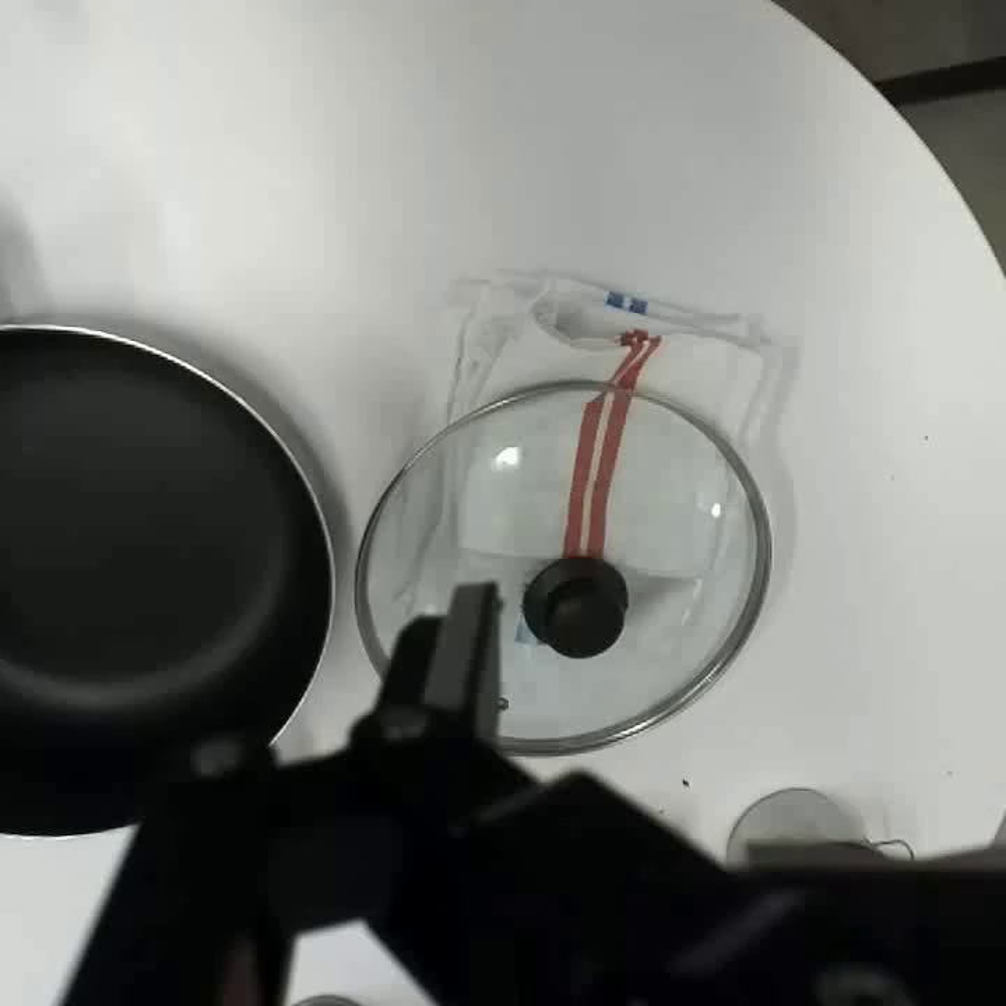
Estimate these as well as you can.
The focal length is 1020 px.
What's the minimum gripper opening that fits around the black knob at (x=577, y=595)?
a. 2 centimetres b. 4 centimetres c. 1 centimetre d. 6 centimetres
d
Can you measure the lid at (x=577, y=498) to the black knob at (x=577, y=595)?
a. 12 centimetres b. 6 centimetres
b
